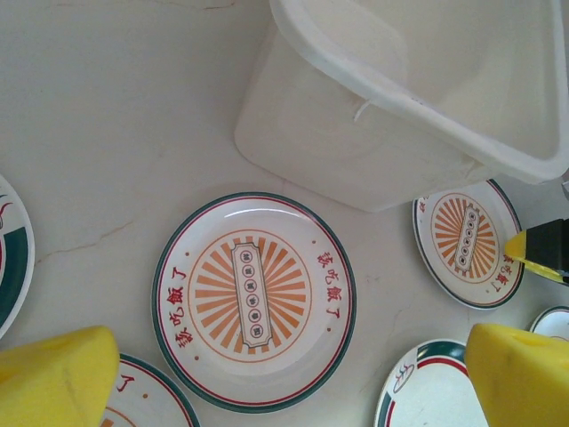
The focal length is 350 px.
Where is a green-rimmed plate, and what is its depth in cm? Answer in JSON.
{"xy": [16, 236], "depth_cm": 23.7}
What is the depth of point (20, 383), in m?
0.06
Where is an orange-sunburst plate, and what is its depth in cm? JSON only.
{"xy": [253, 291], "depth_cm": 30.6}
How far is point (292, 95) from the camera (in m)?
0.22
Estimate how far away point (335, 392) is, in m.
0.31
